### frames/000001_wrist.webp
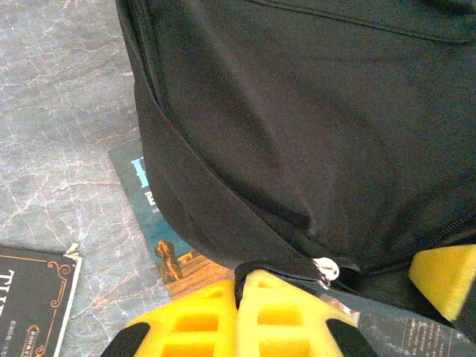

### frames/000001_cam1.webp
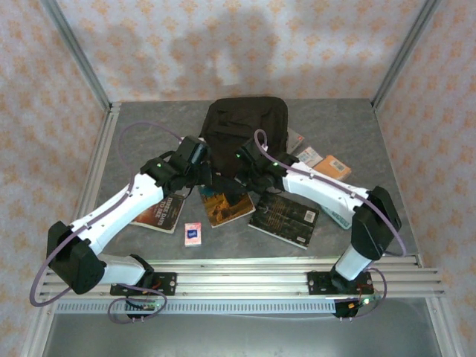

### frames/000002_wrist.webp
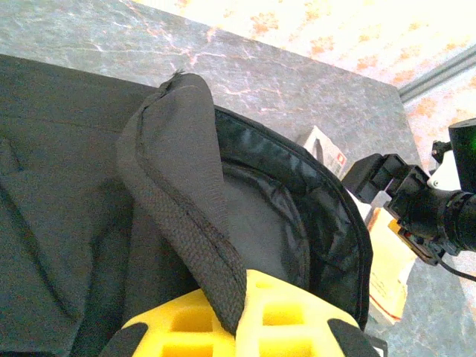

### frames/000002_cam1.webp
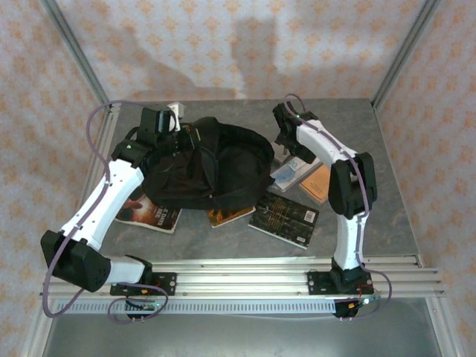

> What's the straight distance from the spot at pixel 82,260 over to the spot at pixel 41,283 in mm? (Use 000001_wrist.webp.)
32 millimetres.
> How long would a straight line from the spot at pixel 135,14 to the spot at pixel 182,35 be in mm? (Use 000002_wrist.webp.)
74 millimetres.
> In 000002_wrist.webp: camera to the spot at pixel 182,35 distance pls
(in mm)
466 millimetres.
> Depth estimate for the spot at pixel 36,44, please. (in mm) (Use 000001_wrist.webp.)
257 millimetres.
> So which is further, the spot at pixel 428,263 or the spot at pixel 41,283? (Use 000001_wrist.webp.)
The spot at pixel 41,283.
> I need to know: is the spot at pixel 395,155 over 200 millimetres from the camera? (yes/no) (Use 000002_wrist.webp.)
Yes.
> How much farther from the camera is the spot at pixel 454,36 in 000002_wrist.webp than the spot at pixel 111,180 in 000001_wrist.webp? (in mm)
362 millimetres.
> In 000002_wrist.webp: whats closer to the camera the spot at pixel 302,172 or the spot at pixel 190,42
The spot at pixel 302,172.
